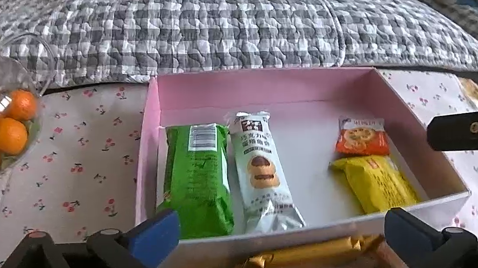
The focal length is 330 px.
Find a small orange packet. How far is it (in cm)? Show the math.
Pixel: (362, 136)
Endpoints: (338, 137), (387, 136)
Apparent size = sqrt((387 - 338)**2 + (137 - 136)**2) = 49 px
Actual size ~ 4.9 cm
Depth = focal length * actual size / apparent size = 330 * 4.9 / 49 = 33.0 cm
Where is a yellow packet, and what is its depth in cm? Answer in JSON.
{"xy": [378, 182], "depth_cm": 26.4}
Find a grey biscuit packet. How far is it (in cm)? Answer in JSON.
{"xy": [262, 171], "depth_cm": 25.4}
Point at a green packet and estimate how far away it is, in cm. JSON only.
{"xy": [195, 175], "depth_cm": 22.4}
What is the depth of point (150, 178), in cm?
24.6
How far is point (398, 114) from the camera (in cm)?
33.2
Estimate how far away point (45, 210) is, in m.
0.234
